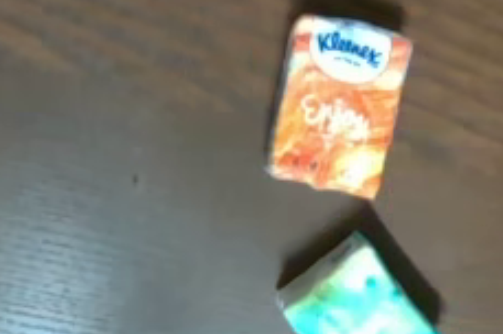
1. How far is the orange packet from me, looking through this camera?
311 mm.
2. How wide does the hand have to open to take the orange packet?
52 mm.
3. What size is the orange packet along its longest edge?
75 mm.
